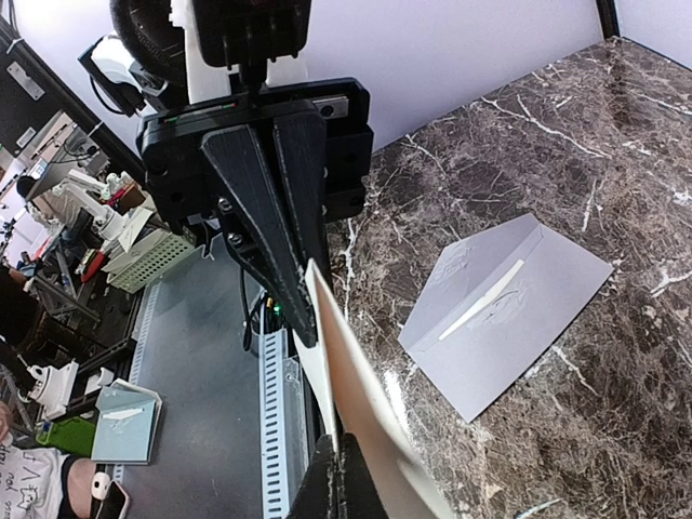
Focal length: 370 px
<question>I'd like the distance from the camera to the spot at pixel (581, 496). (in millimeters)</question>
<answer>Somewhere near 214 mm.</answer>
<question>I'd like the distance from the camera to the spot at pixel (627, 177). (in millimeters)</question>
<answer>Somewhere near 351 mm.</answer>
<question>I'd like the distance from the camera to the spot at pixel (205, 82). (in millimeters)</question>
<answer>Somewhere near 133 mm.</answer>
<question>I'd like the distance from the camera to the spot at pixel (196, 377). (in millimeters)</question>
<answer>Somewhere near 556 mm.</answer>
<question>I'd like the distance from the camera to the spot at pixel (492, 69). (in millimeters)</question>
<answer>Somewhere near 613 mm.</answer>
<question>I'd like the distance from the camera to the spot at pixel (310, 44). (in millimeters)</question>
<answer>Somewhere near 560 mm.</answer>
